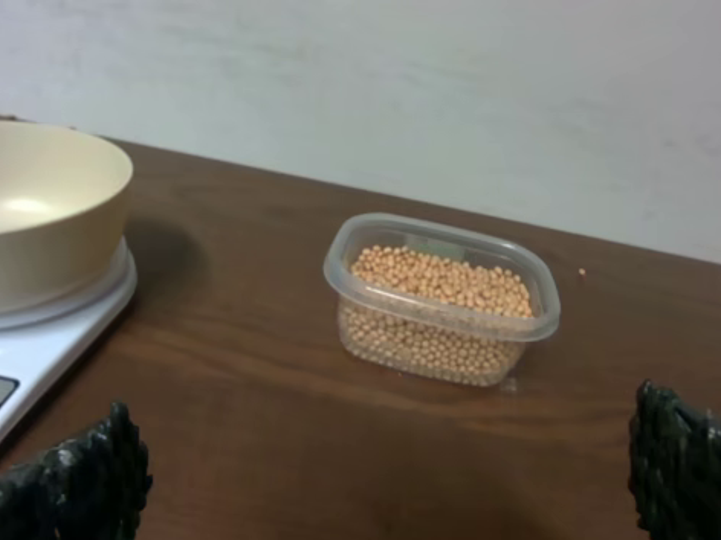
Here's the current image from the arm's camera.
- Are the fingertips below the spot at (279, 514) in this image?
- no
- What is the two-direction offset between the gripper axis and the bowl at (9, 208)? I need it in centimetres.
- 26.7 centimetres left; 3.5 centimetres down
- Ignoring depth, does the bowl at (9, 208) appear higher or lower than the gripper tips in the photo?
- higher
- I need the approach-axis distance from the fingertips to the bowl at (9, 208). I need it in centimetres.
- roughly 27.0 centimetres
